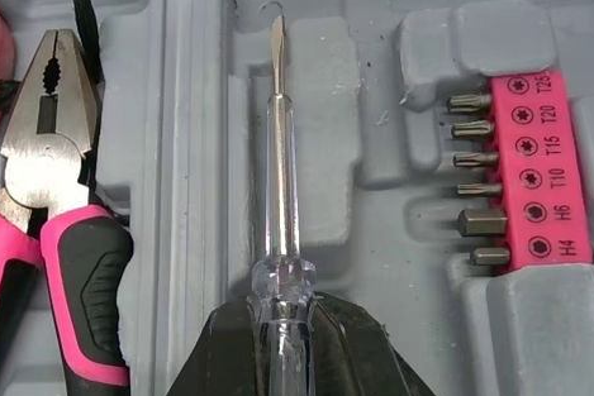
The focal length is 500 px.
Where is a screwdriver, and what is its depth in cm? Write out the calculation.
Pixel: (283, 278)
Edge pixels: (253, 290), (312, 289)
Span in the image = sqrt((312 - 253)^2 + (290 - 289)^2) = 59 px
Physical span: about 1.2 cm
Distance = focal length * physical span / span in the image = 500 * 1.2 / 59 = 10.2 cm
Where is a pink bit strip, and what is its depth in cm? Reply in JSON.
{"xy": [91, 371], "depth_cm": 11.2}
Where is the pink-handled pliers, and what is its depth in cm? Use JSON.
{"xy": [82, 247], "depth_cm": 11.8}
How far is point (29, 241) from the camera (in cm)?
12.4
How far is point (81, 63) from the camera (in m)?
0.136
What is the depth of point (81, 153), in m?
0.128
